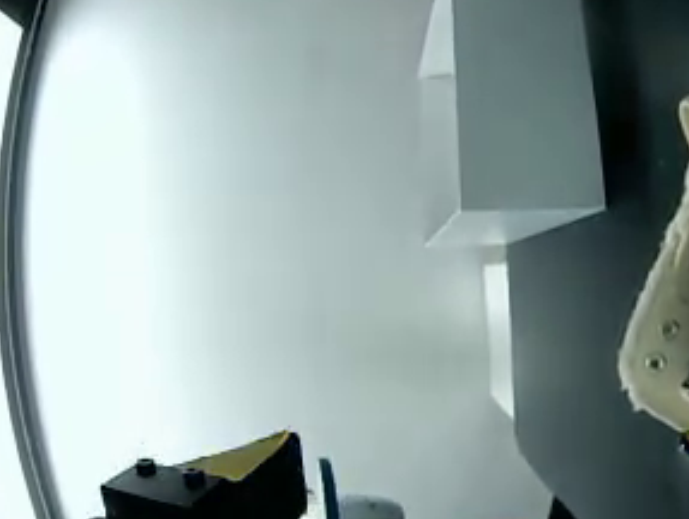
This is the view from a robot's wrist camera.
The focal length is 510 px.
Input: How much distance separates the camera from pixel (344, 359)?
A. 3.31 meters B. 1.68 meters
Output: B. 1.68 meters
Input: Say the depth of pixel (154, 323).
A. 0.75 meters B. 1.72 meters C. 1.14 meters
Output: B. 1.72 meters
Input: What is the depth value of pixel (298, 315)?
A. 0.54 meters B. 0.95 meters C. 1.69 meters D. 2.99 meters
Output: C. 1.69 meters
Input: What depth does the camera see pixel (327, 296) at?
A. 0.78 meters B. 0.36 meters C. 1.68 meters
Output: C. 1.68 meters
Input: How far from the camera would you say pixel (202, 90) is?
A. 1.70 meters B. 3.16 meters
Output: A. 1.70 meters
